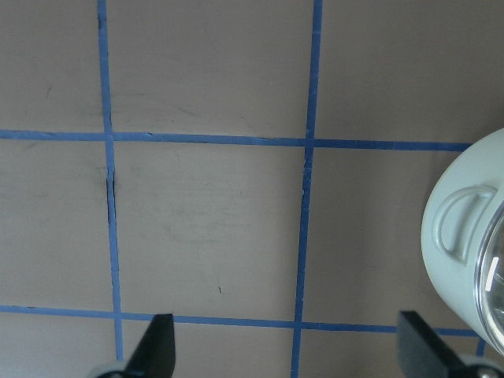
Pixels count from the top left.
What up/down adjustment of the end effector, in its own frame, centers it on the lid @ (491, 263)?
down: 2.5 cm
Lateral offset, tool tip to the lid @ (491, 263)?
right: 19.8 cm
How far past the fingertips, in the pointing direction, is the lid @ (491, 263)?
16.0 cm
